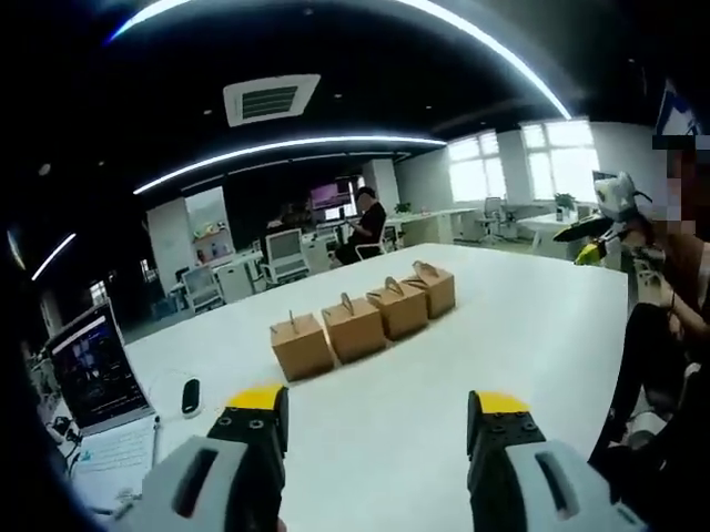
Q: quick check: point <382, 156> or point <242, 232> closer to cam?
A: point <242, 232>
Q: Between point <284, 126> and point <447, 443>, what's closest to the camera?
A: point <447, 443>
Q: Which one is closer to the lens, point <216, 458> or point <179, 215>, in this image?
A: point <216, 458>
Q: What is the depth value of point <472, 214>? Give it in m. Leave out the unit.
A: 4.67
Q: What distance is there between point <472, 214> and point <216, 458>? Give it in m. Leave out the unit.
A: 5.40
